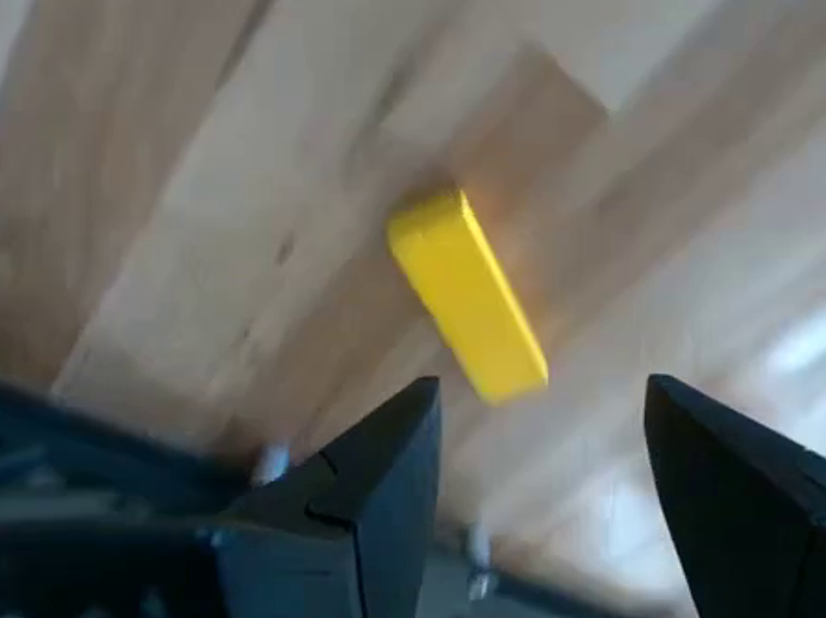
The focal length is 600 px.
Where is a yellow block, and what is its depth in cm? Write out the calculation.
Pixel: (441, 250)
Opposite edges: (434, 317), (507, 281)
Size in the image = sqrt((507 - 434)^2 + (317 - 281)^2) = 81 px
Actual size ≈ 2.6 cm
Distance from the camera = focal length * actual size / size in the image = 600 * 2.6 / 81 = 19.3 cm
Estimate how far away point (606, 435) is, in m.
0.26
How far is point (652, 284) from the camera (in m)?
0.21
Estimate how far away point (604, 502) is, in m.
0.29
